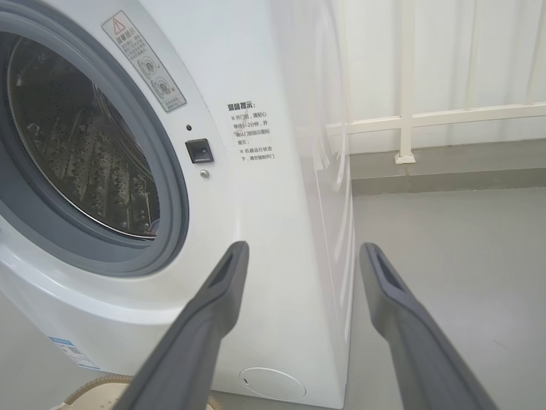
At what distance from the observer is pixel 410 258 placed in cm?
68.6

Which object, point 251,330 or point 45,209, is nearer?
point 251,330

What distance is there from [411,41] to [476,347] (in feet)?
2.63

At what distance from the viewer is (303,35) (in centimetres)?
22.4

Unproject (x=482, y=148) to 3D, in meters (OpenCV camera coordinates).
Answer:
(0.757, -0.203, 0.946)

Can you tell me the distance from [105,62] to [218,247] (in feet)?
0.65

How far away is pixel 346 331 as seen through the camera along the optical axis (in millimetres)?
477

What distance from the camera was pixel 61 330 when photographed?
517 mm

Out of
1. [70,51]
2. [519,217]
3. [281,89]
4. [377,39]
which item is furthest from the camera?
[377,39]

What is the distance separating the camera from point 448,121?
855mm

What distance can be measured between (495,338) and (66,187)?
791mm

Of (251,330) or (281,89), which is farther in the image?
(251,330)

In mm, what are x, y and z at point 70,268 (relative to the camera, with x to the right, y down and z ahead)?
(-295, 93, 425)

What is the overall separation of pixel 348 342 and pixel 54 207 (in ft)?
1.70

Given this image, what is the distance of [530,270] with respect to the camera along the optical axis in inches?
22.18

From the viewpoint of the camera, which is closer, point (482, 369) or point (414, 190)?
point (482, 369)

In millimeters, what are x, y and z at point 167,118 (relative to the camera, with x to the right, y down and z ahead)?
(-91, -74, 249)

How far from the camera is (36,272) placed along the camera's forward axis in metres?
0.45

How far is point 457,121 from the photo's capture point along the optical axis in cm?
84.8

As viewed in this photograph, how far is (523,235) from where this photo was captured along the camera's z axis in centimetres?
65.3

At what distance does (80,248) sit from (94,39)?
0.988 ft

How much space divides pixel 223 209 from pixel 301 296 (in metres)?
0.12

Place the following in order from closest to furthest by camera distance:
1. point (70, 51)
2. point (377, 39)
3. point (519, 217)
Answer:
point (70, 51)
point (519, 217)
point (377, 39)
